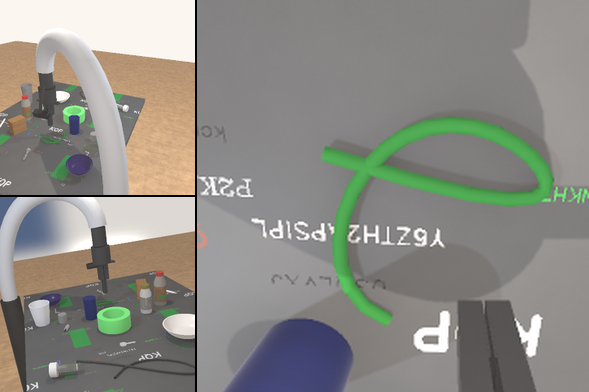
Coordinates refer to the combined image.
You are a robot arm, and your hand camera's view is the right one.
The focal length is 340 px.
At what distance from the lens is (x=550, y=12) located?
0.123 m

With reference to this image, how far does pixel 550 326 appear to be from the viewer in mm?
161

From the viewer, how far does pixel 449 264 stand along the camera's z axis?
160 mm

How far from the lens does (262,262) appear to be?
0.573 feet

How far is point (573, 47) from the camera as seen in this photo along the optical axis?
0.124 m

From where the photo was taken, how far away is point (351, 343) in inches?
7.16

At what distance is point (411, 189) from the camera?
0.152m

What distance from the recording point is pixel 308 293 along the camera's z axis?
17.6 centimetres

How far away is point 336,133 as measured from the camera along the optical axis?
150mm
